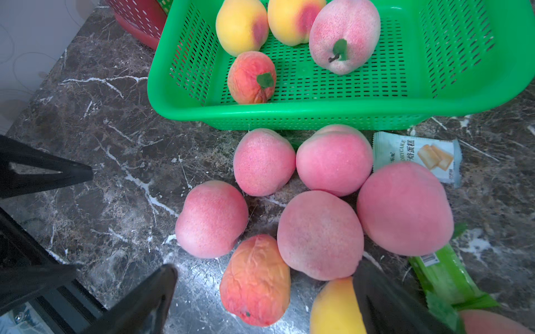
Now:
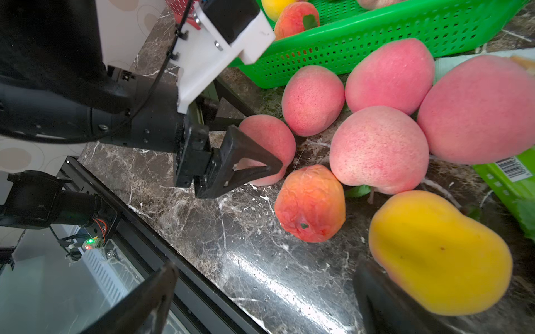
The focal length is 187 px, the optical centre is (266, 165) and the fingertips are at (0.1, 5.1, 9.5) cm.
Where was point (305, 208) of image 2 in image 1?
[248, 303]
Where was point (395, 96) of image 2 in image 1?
[338, 184]
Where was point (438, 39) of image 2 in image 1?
[378, 122]
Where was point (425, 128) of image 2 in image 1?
[362, 217]
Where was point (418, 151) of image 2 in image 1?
[353, 251]
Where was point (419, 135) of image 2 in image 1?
[355, 235]
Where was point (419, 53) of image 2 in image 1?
[360, 151]
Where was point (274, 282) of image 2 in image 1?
out of view
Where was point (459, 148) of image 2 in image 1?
[387, 242]
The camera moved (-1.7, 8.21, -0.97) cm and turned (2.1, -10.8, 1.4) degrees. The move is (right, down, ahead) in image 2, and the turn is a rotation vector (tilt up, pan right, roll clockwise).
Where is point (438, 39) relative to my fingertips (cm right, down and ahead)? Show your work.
In image 1: (378, 122)
Lens distortion: small
Without the rotation = (378, 122) rotated by (-2.1, 10.8, -1.4) degrees = (430, 120)
Shift in y = 120 - 39 = 81 px
Pixels from centre = 120 - 165 = -45 px
Depth = (focal length * move down - pixels from centre * move ahead) / shift = (187 * 8.21 - (-45) * (-0.97)) / 81 = (1535.27 - 43.65) / 81 = 1491.62 / 81 = 18.4 cm
Right of the camera ~ 17.0 cm
Down from the camera ~ -11.6 cm
From the fingertips = (right, down, depth) - fingertips = (17.0, -11.6, 18.4) - (0.1, 5.1, 9.5) = (16.9, -16.7, 8.9) cm
If I closed now, would that point be between the fingertips? no
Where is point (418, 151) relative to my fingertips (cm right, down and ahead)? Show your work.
In image 1: (353, 251)
Lens distortion: small
Without the rotation = (353, 251) rotated by (-2.1, 10.8, -1.4) degrees = (406, 268)
Shift in y = 268 - 151 = 117 px
Pixels from centre = 268 - 165 = 103 px
Depth = (focal length * move down - pixels from centre * move ahead) / shift = (187 * 8.21 - 103 * (-0.97)) / 117 = (1535.27 - (-99.91)) / 117 = 1635.18 / 117 = 14.0 cm
Right of the camera = (x - centre x) * depth / focal length = (418 - 266) * 14.0 / 187 = 11.4 cm
Down from the camera = (y - centre y) * depth / focal length = (151 - 165) * 14.0 / 187 = -1.0 cm
From the fingertips = (right, down, depth) - fingertips = (11.4, -1.0, 14.0) - (0.1, 5.1, 9.5) = (11.3, -6.1, 4.5) cm
If I closed now, would that point be between the fingertips? no
